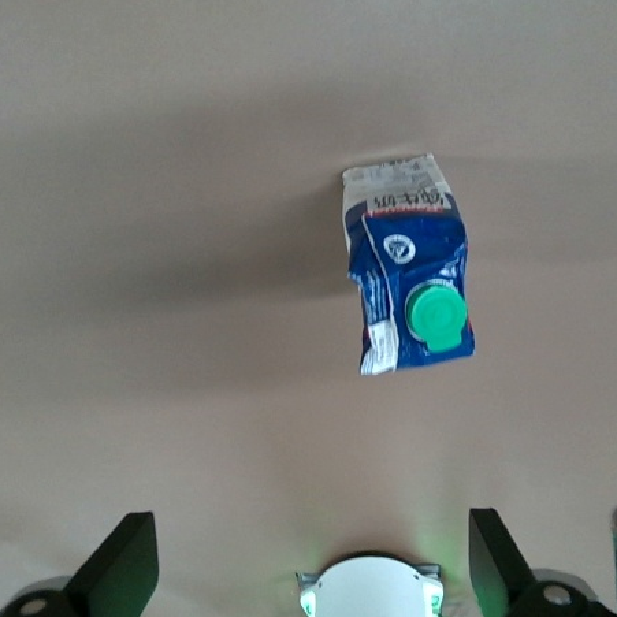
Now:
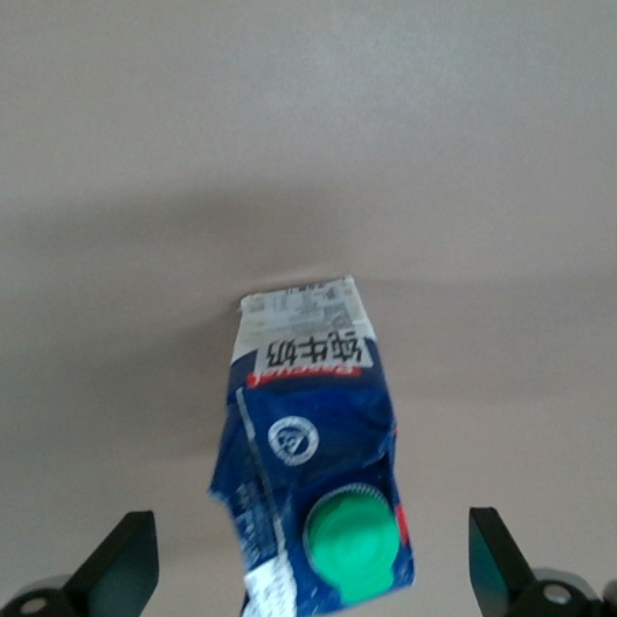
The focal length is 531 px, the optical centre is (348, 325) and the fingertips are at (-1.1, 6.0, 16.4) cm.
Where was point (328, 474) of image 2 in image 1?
[422, 270]
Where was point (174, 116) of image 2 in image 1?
[293, 18]
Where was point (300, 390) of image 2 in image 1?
[402, 219]
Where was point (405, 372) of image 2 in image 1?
[471, 236]
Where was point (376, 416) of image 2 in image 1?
[454, 236]
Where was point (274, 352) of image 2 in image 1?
[379, 200]
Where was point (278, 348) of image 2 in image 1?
[381, 198]
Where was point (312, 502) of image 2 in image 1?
[411, 287]
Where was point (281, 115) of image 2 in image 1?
[379, 14]
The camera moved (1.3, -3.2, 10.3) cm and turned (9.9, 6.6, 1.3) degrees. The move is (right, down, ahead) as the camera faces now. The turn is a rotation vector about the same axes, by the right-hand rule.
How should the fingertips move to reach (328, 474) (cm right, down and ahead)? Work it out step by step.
In image 1: (422, 270)
Lens distortion: small
With the camera's turn undone = (422, 270) rotated by (-9.9, -6.6, -1.3) degrees = (360, 361)
Disparity in y = 361 − 474 = -113 px
Pixels from centre = 361 − 325 = 36 px
Depth = (focal length × move down − pixels from centre × move ahead) / disparity = (531 × (-3.2) − 36 × 10.3) / (-113) = (-1699.2 − 370.8) / (-113) = -2070 / (-113) = 18.3 cm
Right of the camera = (x − centre x) × depth / focal length = (328 − 348) × 18.3 / 531 = -0.7 cm
Down from the camera = (y − centre y) × depth / focal length = (474 − 325) × 18.3 / 531 = 5.1 cm
From the fingertips = (right, down, depth) − fingertips = (-0.7, 5.1, 18.3) − (-1.1, 6.0, 16.4) = (0.4, -0.9, 1.9) cm
If I closed now, would that point be between the fingertips? no
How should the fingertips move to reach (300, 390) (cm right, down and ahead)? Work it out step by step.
In image 1: (402, 219)
Lens distortion: small
With the camera's turn undone = (402, 219) rotated by (-9.9, -6.6, -1.3) degrees = (339, 312)
Disparity in y = 312 − 390 = -78 px
Pixels from centre = 312 − 325 = -13 px
Depth = (focal length × move down − pixels from centre × move ahead) / disparity = (531 × (-3.2) − (-13) × 10.3) / (-78) = (-1699.2 − (-133.9)) / (-78) = -1565.3 / (-78) = 20.1 cm
Right of the camera = (x − centre x) × depth / focal length = (300 − 348) × 20.1 / 531 = -1.8 cm
Down from the camera = (y − centre y) × depth / focal length = (390 − 325) × 20.1 / 531 = 2.5 cm
From the fingertips = (right, down, depth) − fingertips = (-1.8, 2.5, 20.1) − (-1.1, 6.0, 16.4) = (-0.7, -3.5, 3.7) cm
If I closed now, would that point be between the fingertips? no
